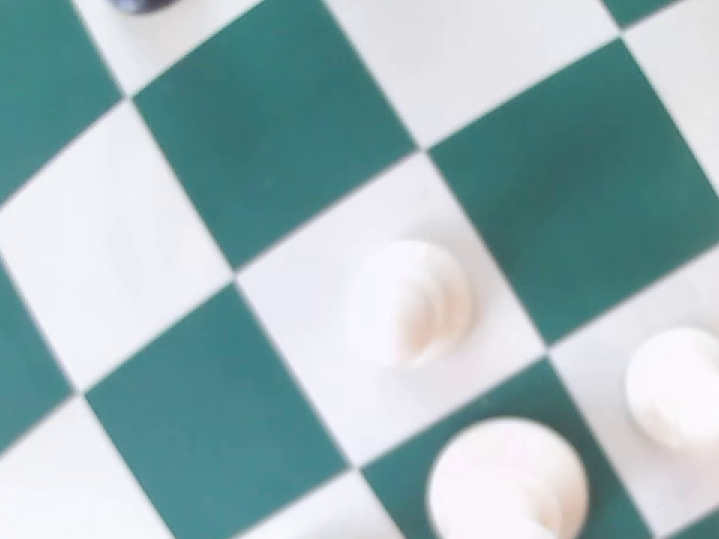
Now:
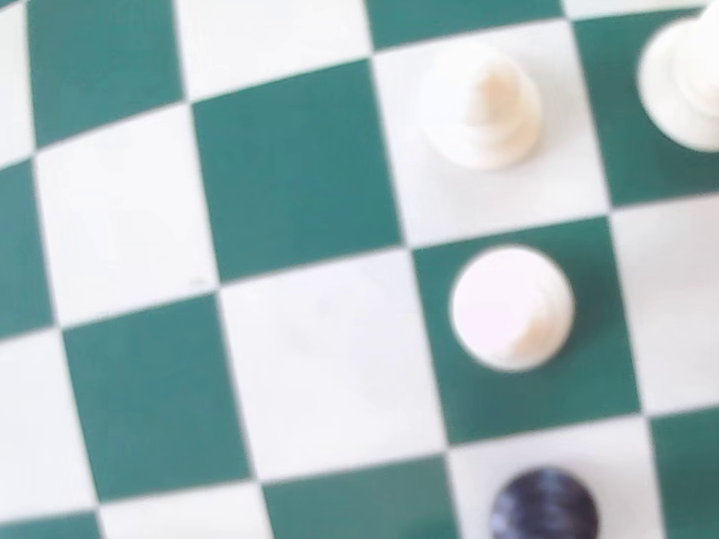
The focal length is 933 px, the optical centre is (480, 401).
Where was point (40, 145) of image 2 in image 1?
out of view
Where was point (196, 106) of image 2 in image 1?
out of view
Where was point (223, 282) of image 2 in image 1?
out of view
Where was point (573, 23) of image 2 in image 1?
[362, 464]
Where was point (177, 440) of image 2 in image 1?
out of view
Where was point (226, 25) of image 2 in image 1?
out of view
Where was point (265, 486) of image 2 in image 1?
out of view
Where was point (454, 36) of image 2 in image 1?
[255, 520]
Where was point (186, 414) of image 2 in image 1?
out of view
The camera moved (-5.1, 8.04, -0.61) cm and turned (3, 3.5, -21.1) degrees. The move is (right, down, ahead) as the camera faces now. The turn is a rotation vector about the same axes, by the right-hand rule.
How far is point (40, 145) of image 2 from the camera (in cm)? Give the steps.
In image 1: out of view, so can't triangulate
Estimated depth ≈ 16.7 cm
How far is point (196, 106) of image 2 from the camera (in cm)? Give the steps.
In image 1: out of view, so can't triangulate
Estimated depth ≈ 16.5 cm
